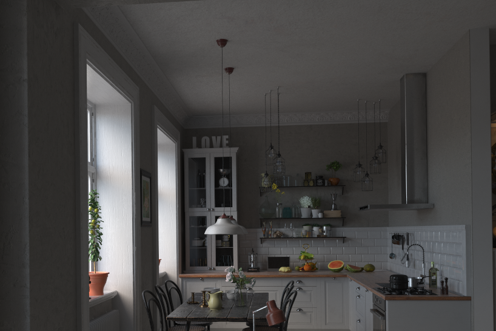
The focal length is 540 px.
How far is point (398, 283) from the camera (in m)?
5.19
